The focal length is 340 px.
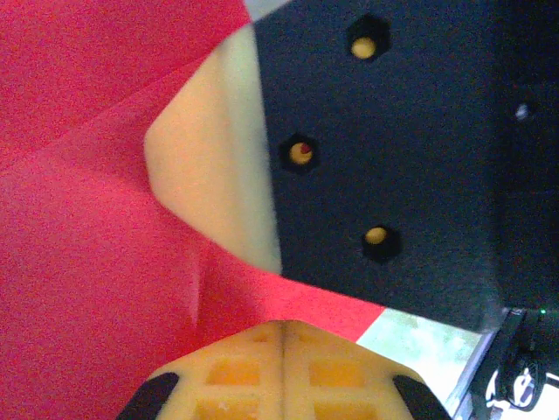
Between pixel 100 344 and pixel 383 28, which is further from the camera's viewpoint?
pixel 100 344

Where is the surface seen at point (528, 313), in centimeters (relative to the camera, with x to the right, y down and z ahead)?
(21.6, 9.0, 29.4)

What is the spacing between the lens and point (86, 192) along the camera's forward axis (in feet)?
0.231

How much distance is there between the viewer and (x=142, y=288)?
8.1cm

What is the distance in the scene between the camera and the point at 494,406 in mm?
266

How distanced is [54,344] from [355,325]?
0.331ft

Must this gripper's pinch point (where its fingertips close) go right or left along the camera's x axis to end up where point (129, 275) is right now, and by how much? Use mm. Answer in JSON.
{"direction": "left", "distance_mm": 35}

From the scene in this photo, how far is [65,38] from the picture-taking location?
0.212ft

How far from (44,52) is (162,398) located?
0.214 ft

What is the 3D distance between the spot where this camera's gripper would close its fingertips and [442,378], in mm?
172

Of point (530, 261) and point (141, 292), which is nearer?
point (530, 261)

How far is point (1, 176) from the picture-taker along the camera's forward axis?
0.061m

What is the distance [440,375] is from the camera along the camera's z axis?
8.27 inches

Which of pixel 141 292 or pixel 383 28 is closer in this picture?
pixel 383 28

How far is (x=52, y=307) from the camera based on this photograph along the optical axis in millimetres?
69

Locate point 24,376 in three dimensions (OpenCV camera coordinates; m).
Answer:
(-0.051, 0.034, 0.068)

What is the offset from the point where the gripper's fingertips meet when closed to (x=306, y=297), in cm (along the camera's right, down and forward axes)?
(0.8, 0.0, 2.2)

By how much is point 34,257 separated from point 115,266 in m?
0.015

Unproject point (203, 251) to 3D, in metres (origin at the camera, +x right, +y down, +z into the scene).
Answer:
(-0.020, 0.011, 0.090)

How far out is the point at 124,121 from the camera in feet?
0.241

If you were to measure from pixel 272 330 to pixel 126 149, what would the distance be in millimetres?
54

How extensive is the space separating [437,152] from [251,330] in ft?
0.195

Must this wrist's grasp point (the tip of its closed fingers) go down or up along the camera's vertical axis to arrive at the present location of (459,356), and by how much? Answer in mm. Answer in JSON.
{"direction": "down", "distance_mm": 68}

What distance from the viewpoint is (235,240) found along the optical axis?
0.178 feet

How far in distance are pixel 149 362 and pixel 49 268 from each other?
0.035 metres
